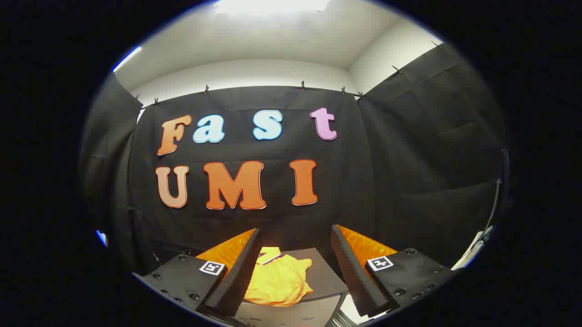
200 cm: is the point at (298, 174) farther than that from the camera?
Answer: Nope
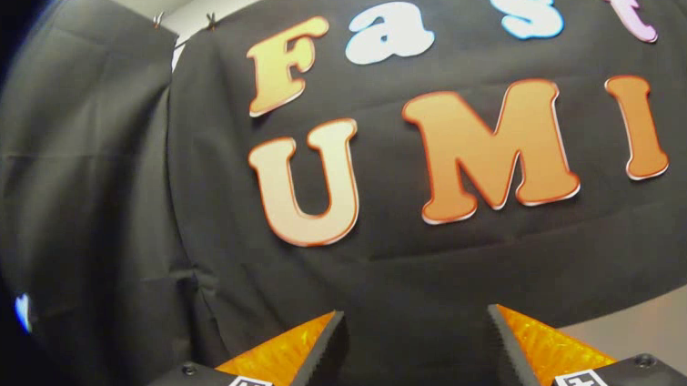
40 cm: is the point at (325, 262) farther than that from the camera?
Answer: Yep
